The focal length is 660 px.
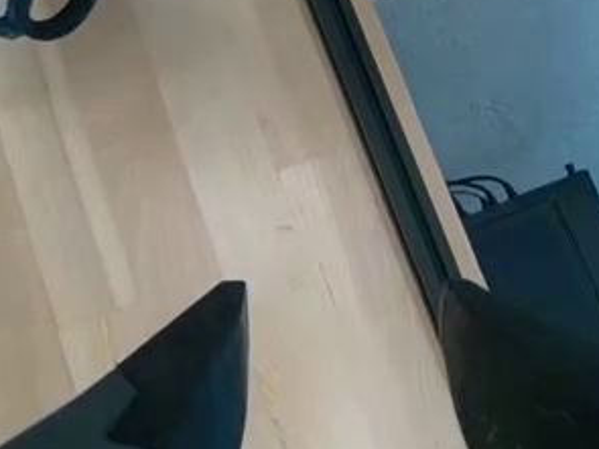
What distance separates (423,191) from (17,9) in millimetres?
222

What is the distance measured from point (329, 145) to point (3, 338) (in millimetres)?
210

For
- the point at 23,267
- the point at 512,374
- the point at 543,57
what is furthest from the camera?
the point at 543,57

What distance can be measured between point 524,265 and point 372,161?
1.366 feet

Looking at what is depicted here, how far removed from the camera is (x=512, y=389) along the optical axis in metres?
0.080

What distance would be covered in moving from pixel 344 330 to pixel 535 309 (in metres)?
0.430

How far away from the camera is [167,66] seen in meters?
0.378

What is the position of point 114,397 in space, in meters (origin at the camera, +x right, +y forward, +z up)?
(-0.019, 0.067, -0.018)

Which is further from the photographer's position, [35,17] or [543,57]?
[543,57]

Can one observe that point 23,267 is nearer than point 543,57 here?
Yes

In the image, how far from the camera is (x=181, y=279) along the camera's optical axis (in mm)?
362

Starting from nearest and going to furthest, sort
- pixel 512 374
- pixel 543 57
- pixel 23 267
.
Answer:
pixel 512 374, pixel 23 267, pixel 543 57

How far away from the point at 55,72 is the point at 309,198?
0.164 meters

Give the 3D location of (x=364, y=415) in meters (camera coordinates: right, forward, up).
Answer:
(0.035, 0.359, -0.103)

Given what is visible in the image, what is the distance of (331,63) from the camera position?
386 millimetres

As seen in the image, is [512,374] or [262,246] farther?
[262,246]

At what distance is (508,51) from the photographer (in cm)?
125.3

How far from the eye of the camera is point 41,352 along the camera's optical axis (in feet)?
1.148

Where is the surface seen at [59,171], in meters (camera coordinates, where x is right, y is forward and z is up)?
(-0.136, 0.365, 0.030)

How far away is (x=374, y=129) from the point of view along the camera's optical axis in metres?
0.369

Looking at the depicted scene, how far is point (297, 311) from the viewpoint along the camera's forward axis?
364 mm

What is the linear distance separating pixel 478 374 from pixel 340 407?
0.914ft

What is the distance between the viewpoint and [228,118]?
0.377 meters
